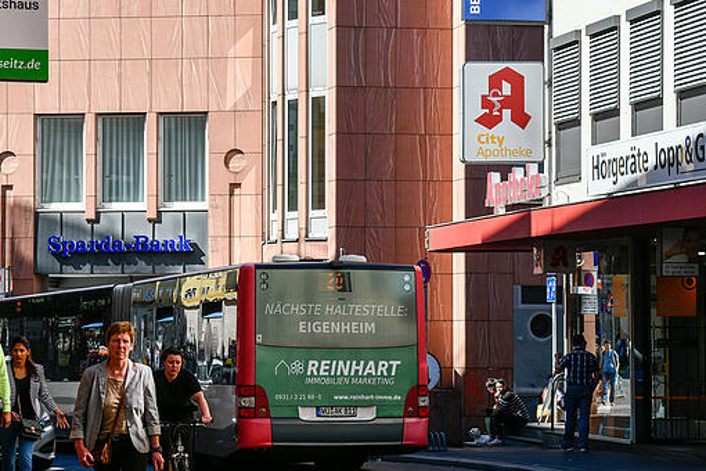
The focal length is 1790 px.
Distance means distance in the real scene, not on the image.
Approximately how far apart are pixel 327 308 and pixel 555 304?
1077cm

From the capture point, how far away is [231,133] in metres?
47.5

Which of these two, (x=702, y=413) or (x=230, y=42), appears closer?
(x=702, y=413)

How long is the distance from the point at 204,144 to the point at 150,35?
328 cm

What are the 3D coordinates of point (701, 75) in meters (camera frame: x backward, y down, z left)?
(-24.01, -2.15, -4.68)

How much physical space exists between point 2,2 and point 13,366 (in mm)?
4313

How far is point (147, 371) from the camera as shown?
11.7 metres

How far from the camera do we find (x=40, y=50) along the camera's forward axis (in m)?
19.3

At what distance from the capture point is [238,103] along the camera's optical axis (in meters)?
47.5

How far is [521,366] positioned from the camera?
121 ft

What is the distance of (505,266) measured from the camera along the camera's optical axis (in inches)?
1472

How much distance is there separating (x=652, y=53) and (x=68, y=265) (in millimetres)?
25769

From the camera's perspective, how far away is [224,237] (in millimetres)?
47197

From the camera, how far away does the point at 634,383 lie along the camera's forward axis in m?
26.7

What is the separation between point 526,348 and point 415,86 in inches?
245

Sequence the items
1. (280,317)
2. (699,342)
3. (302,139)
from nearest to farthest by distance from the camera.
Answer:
(280,317), (699,342), (302,139)

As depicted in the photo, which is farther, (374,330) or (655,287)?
(655,287)

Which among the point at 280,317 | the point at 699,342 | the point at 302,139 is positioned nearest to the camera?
the point at 280,317

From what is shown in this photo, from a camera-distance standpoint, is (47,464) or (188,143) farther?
(188,143)

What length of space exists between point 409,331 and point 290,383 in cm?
170

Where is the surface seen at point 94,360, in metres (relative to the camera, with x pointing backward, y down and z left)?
(-27.68, 1.94, 4.01)

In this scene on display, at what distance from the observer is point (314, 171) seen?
129ft

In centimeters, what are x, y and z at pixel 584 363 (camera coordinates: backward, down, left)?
(-2666, 191, -346)
